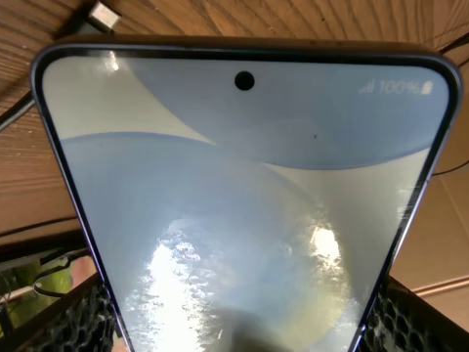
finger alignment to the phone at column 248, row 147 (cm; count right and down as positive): [0, -5]
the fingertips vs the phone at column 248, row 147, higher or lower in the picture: lower
